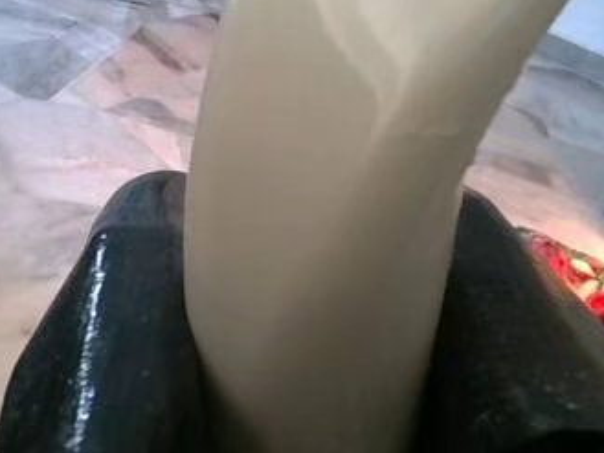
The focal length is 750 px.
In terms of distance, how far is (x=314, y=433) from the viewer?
63 mm

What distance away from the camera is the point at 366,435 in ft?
0.211

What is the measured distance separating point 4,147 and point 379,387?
4.390ft

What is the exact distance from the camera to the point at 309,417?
62mm

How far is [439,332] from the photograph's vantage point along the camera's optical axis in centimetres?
6.7

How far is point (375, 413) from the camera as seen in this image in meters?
0.063

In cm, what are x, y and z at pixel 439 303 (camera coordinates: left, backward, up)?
(-1.1, -6.4, -0.6)

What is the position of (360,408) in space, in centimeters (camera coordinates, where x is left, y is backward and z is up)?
(-0.5, -6.3, -1.5)

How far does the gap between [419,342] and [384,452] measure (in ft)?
0.037

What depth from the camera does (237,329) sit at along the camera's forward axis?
0.196ft

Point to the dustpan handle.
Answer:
[379,147]

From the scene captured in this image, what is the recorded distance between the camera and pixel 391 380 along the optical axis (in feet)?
0.206

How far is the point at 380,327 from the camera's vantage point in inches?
2.34
